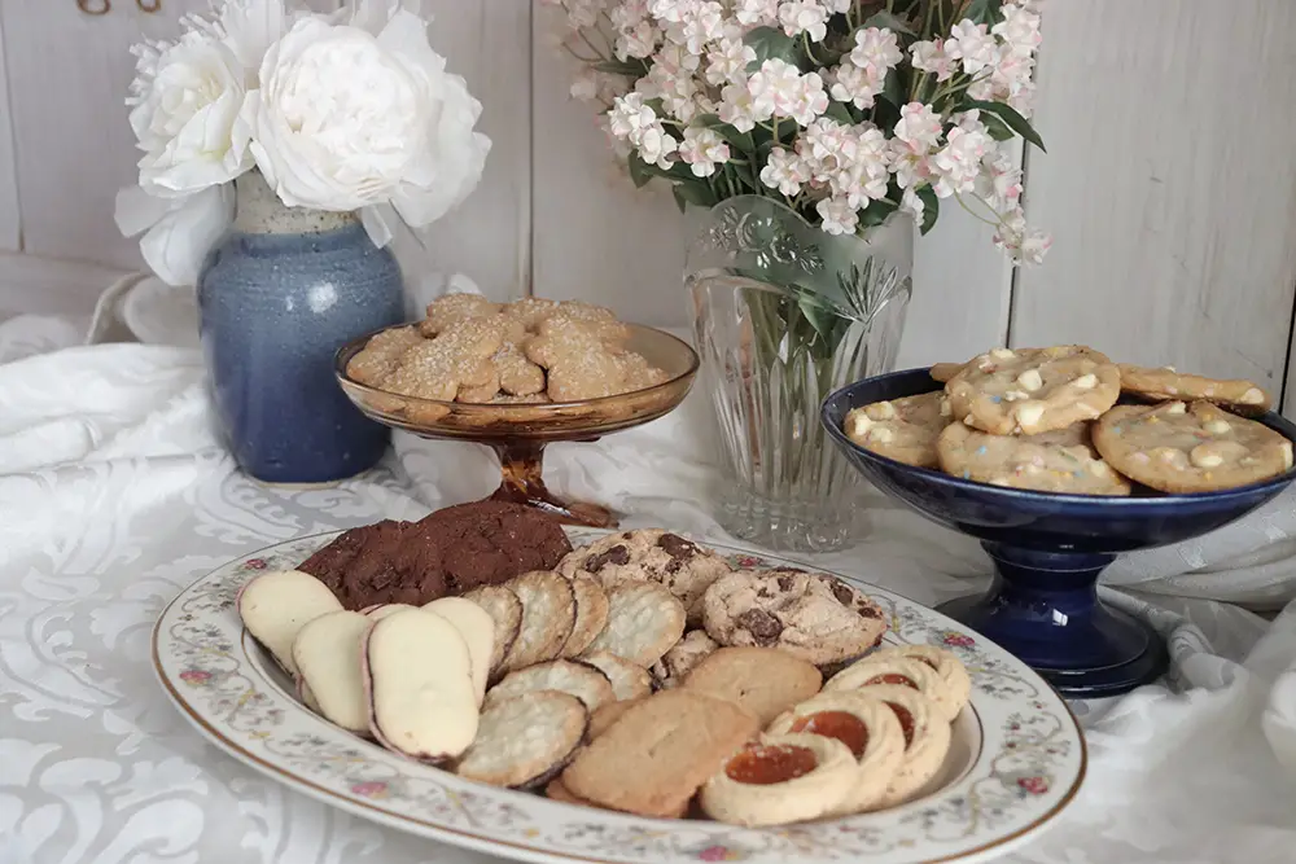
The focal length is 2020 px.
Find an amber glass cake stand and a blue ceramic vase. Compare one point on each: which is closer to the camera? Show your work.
Amber glass cake stand: pixel (534, 420), depth ≈ 100.8 cm
Blue ceramic vase: pixel (292, 336), depth ≈ 113.2 cm
Compare the depths: 100.8 < 113.2
Closer: amber glass cake stand
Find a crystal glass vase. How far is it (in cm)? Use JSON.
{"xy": [791, 359], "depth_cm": 103.0}
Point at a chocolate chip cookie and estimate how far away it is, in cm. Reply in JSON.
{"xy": [793, 614], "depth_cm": 86.4}
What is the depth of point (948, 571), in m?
1.037
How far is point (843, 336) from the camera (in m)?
1.018
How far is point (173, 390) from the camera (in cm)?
121.8
